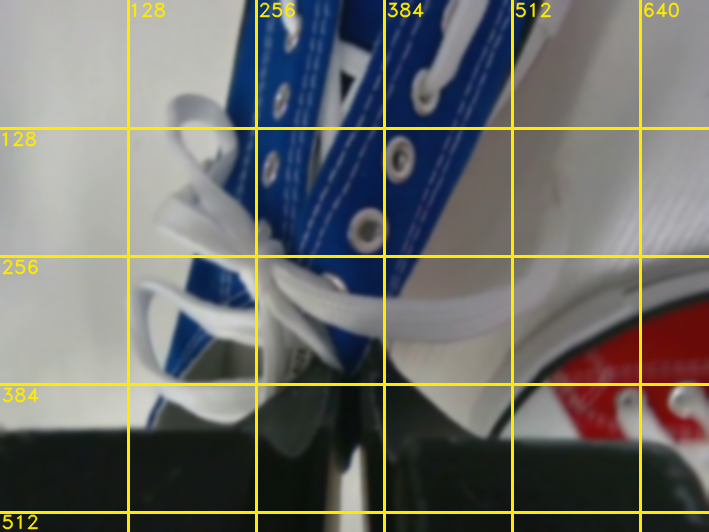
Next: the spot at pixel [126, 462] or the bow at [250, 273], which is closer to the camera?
the spot at pixel [126, 462]
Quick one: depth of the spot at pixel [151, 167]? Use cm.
27.1 cm
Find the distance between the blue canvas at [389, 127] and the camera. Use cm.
10.8 cm
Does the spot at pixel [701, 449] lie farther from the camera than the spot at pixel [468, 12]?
yes
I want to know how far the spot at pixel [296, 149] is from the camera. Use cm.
12.4 cm
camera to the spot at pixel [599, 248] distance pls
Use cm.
18.3 cm
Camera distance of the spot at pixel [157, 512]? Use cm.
3.0 cm
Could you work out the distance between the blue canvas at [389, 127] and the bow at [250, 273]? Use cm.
4.7 cm
